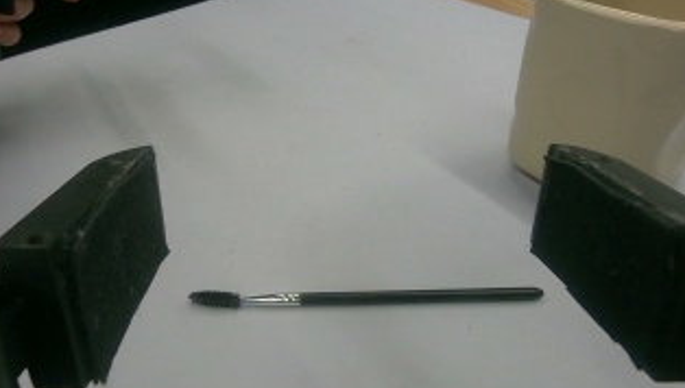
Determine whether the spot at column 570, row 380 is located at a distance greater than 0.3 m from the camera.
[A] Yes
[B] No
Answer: [B]
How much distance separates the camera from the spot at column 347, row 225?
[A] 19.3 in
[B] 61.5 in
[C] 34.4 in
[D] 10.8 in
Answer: [D]
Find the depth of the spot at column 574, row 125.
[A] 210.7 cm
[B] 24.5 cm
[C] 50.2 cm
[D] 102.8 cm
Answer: [B]
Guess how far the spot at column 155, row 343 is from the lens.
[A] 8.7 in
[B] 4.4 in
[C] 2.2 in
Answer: [A]
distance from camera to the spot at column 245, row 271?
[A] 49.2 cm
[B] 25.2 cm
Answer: [B]
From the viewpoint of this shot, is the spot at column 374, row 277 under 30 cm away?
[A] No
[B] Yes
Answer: [B]
